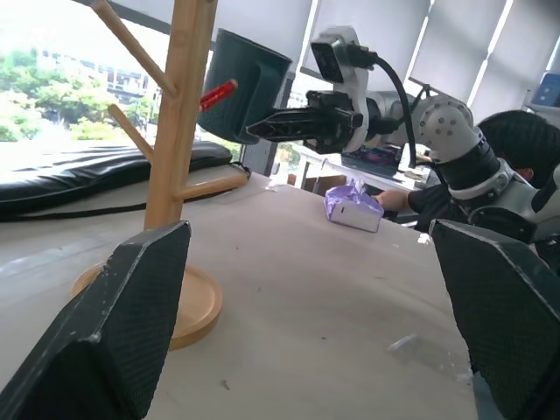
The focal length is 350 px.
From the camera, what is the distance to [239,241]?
47.8cm

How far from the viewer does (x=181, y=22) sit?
0.22 meters

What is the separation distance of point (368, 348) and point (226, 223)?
11.31 inches

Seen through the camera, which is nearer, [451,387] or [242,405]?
[242,405]

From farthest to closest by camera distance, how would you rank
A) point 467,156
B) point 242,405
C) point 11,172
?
point 11,172, point 467,156, point 242,405

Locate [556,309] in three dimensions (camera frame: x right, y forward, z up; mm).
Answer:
(48, 59, -17)

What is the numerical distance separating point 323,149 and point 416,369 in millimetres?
224

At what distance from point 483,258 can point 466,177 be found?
1.174 feet

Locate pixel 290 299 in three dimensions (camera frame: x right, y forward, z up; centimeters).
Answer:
(1.2, 36.7, -9.4)

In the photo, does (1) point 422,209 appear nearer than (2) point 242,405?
No

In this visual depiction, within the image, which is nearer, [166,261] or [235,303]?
[166,261]

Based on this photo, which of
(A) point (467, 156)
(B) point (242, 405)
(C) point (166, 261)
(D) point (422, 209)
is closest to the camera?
(C) point (166, 261)

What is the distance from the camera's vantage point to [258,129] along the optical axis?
1.128ft

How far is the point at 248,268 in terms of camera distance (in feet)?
1.34

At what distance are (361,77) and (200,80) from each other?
15.9 centimetres

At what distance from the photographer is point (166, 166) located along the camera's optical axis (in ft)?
0.81

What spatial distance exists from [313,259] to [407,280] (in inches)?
5.37

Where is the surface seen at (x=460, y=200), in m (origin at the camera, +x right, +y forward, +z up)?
(0.218, 0.414, 0.013)

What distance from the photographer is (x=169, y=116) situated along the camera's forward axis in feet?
0.77

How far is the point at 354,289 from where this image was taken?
0.42 metres

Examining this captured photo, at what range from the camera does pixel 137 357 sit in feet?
0.22

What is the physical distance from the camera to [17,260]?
318mm

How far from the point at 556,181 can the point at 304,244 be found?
1.032 feet
